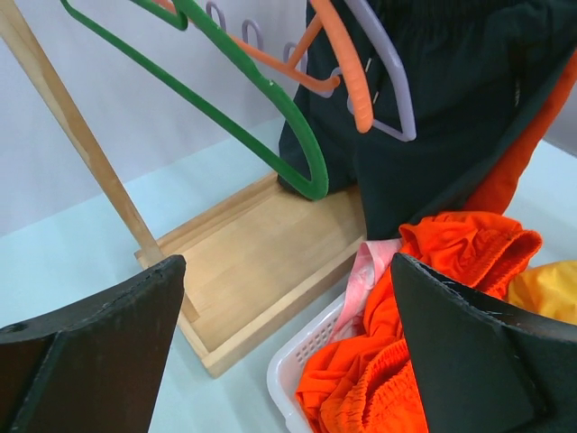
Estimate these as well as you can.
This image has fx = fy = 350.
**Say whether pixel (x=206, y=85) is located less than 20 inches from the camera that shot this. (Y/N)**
N

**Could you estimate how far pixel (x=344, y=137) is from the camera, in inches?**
25.6

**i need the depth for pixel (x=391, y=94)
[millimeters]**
529

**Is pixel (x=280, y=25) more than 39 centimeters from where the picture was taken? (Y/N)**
Y

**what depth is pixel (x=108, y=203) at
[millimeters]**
729

